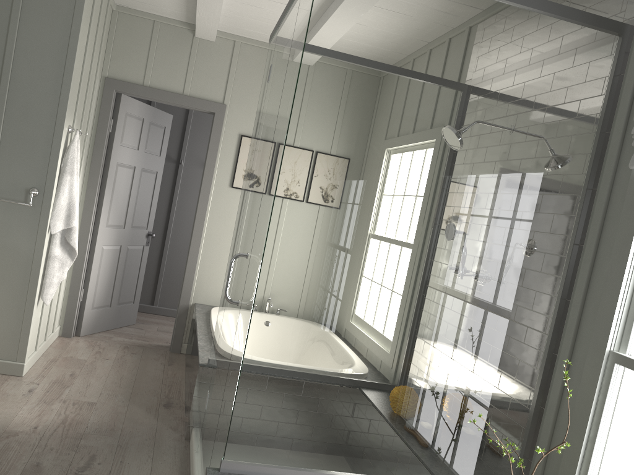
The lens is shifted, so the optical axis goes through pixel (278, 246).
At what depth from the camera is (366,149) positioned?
1.95m

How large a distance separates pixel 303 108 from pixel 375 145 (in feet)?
0.95

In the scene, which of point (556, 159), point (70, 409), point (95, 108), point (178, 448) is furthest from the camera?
point (95, 108)

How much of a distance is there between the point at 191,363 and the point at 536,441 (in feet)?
7.84

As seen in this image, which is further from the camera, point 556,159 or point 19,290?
point 19,290

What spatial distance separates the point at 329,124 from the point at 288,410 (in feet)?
3.42

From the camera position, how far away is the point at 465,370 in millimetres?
2103

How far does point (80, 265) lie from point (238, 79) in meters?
2.06

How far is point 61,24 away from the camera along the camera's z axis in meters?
3.45

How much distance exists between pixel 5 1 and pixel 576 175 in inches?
132

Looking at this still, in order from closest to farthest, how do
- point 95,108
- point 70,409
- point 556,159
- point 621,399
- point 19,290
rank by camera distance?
point 621,399 < point 556,159 < point 70,409 < point 19,290 < point 95,108

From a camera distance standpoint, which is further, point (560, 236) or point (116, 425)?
point (116, 425)

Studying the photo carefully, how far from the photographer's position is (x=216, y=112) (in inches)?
182

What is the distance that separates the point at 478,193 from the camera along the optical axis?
6.68ft

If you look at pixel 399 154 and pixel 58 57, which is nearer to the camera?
pixel 399 154

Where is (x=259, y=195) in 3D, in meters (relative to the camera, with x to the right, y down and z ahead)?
(-0.08, -0.21, 2.29)

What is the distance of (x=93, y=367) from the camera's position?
4062 mm

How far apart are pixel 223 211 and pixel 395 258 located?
2.91 m

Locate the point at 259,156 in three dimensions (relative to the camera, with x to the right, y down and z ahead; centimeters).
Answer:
(-9, -41, 254)

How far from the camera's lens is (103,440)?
299cm

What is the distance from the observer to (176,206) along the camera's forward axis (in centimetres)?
597

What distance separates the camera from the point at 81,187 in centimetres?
450

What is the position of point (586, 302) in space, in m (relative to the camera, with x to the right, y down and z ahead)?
(1.13, 0.21, 2.02)
